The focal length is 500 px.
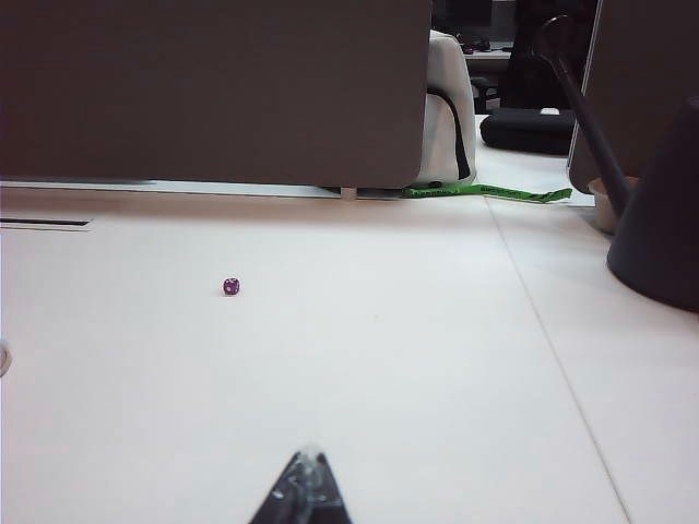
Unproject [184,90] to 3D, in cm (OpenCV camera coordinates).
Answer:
(-22.8, -22.6, 66.2)

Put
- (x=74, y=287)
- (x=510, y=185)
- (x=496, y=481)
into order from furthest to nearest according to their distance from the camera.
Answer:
(x=510, y=185) → (x=74, y=287) → (x=496, y=481)

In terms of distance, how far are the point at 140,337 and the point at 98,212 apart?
1.095 ft

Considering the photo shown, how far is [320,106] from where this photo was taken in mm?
664

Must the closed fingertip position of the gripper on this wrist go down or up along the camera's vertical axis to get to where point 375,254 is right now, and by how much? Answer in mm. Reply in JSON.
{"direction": "up", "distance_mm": 44}

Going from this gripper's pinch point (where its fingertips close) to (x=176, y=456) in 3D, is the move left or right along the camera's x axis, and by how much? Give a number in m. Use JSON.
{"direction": "left", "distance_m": 0.100}

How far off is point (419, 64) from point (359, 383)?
442 millimetres

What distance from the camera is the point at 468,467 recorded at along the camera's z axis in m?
0.297

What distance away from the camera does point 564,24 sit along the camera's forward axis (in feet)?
2.002

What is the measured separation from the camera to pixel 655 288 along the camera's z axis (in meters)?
0.476

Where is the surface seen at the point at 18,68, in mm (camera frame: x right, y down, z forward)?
(-447, -255, 657)

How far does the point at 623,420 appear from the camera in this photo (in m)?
0.333

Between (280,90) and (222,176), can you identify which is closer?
(280,90)

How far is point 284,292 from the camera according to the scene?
484mm

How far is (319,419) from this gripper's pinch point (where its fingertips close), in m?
0.246

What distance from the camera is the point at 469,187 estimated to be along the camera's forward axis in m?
0.766

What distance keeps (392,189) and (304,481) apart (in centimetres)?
52.1

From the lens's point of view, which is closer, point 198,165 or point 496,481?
point 496,481

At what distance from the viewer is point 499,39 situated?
3732mm

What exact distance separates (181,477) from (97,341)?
6.83 inches

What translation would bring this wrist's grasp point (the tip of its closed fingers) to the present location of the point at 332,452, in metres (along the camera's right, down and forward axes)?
(-0.005, 0.081, 0.210)

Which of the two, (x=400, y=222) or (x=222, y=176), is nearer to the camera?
(x=400, y=222)

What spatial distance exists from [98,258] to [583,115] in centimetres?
57.9

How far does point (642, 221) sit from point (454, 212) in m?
0.249

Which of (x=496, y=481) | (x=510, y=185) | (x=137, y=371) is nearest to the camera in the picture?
(x=496, y=481)

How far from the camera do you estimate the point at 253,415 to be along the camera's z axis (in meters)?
0.334

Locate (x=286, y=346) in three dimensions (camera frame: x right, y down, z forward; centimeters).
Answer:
(-5.6, 7.0, 40.4)
